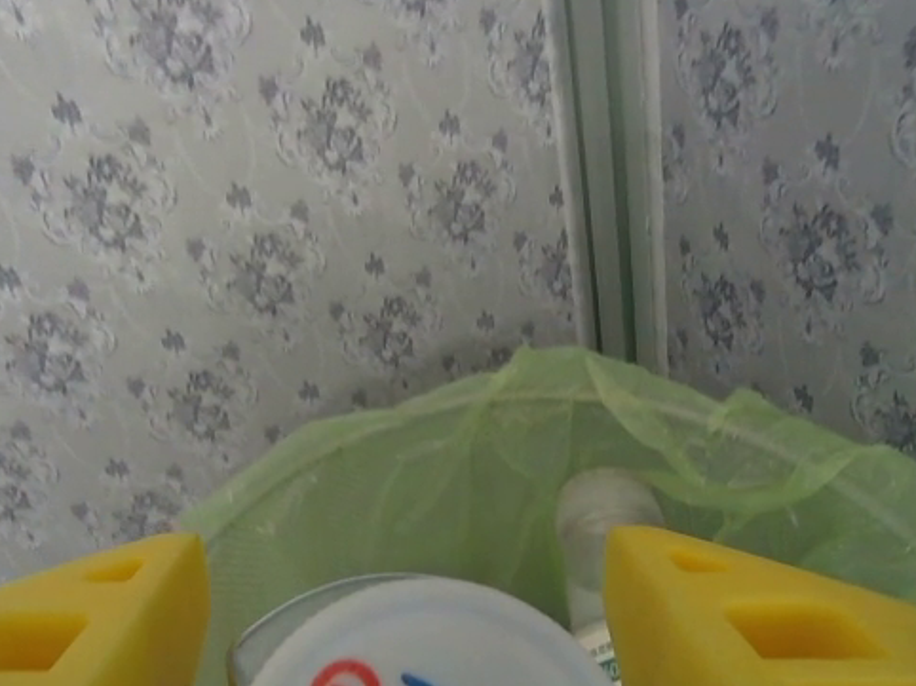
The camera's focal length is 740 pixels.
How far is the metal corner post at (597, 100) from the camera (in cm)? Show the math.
Real size ≈ 5.1 cm
Opposite edges: (559, 102), (658, 98)
Size in the image = √((658 − 559)² + (102 − 98)²) = 99 px
Depth = focal length × real size ÷ size in the image = 740 × 5.1 ÷ 99 = 38.1 cm
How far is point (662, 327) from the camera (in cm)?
45.4
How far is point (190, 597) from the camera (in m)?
0.08
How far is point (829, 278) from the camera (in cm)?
31.2
